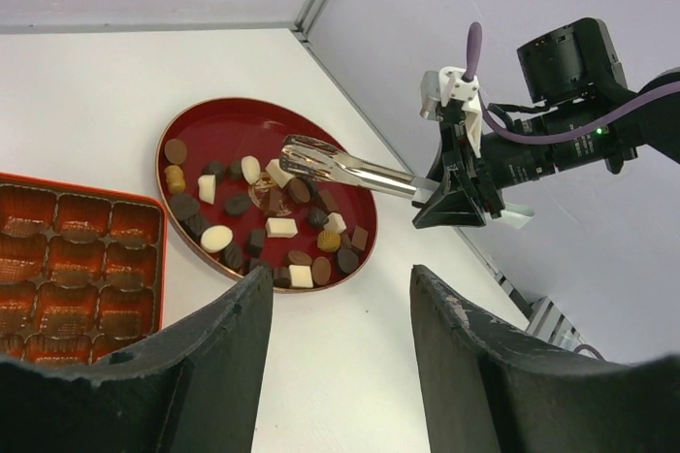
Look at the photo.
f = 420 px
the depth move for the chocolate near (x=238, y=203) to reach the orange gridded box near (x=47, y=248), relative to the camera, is closer
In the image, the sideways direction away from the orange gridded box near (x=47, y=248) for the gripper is right.
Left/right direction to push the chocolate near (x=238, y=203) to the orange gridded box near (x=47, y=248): left.
